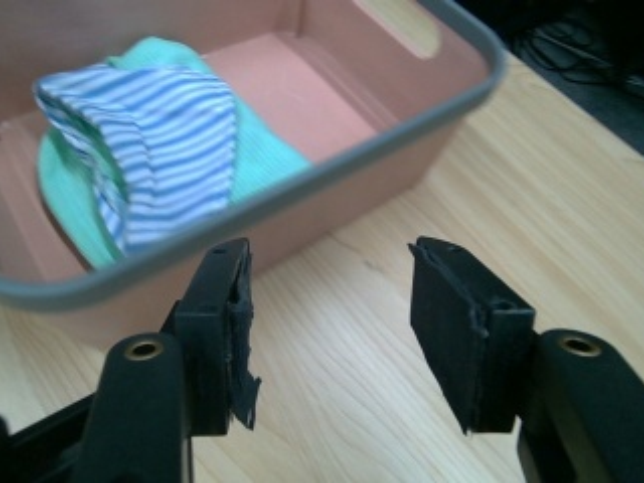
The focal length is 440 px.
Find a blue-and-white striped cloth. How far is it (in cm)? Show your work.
Location: (143, 119)
Edge pixels: (88, 165), (233, 95)
Size in the image = sqrt((233 - 88)**2 + (165 - 95)**2) = 161 px
True size ~ 9.3 cm
Depth = focal length * true size / size in the image = 440 * 9.3 / 161 = 25.4 cm
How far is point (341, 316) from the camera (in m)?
0.242
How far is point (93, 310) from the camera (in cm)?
17.1
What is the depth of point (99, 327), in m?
0.189
